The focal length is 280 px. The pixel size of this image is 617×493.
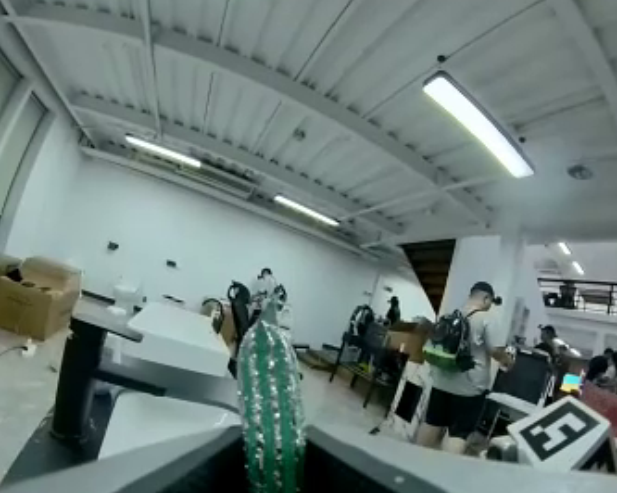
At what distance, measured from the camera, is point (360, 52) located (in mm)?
2003

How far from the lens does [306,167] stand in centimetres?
415.7

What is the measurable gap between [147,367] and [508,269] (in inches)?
145.31

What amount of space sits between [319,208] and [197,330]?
10.334 feet

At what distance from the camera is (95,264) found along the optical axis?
12.910ft

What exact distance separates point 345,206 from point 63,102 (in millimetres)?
4582

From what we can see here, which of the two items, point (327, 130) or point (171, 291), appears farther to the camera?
point (171, 291)

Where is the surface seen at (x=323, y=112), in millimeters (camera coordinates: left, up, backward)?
(-155, 1259, -2566)

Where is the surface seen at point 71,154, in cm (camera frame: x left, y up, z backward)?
(384.8, 170.5, -366.6)

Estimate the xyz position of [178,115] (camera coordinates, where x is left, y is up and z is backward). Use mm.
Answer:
(1680, 1818, -3425)

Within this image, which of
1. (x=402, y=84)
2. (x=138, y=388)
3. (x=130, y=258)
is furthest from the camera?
(x=130, y=258)

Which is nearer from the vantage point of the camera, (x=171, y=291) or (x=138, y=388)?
(x=138, y=388)

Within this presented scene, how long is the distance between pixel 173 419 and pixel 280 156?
391.3 centimetres

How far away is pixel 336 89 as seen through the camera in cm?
247.2

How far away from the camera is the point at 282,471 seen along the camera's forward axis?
74 mm

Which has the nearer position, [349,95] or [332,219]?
[349,95]

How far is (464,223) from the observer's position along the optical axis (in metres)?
3.856

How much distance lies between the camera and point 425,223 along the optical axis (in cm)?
440.6

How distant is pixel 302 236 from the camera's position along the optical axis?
5085mm

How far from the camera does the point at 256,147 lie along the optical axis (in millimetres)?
3913

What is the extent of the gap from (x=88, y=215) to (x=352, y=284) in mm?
4908

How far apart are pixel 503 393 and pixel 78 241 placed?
6.571 metres

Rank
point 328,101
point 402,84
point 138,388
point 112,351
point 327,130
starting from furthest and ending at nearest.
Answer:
1. point 327,130
2. point 328,101
3. point 402,84
4. point 112,351
5. point 138,388
